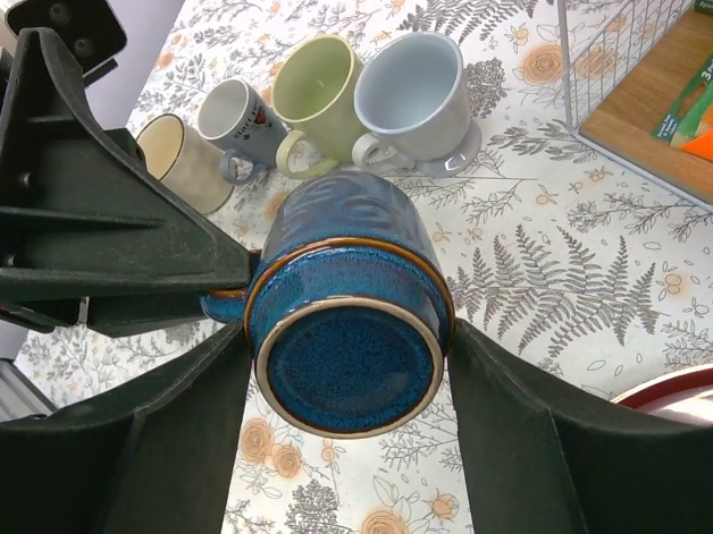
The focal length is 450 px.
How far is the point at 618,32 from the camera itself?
362 mm

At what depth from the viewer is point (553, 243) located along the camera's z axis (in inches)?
13.34

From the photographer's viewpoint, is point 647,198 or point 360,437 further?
point 647,198

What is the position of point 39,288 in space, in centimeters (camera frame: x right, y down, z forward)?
(-9.7, 0.7, 13.5)

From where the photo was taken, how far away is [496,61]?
40.8cm

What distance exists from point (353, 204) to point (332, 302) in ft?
0.139

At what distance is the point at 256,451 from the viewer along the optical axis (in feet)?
1.347

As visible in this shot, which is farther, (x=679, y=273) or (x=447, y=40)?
(x=447, y=40)

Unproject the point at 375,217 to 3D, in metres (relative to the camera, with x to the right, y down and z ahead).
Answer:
(0.006, -0.015, 0.133)

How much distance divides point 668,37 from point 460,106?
16.4 cm

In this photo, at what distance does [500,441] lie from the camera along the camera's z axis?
0.091m

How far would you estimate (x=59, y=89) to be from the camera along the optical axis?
154 millimetres

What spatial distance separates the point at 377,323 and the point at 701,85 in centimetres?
33.4

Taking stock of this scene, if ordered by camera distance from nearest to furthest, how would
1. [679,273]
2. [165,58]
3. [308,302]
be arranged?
[308,302] < [679,273] < [165,58]

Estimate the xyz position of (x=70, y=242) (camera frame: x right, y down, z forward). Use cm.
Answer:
(-9.5, -0.8, 14.8)

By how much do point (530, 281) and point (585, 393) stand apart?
0.271 meters

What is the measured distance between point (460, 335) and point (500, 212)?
26.3 centimetres

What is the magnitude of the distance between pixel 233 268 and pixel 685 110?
331 millimetres

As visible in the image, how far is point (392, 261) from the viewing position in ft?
0.386

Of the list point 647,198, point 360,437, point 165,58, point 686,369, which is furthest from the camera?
point 165,58

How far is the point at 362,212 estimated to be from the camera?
134 millimetres

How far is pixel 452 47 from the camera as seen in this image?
12.47 inches

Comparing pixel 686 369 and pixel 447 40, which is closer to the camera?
pixel 686 369
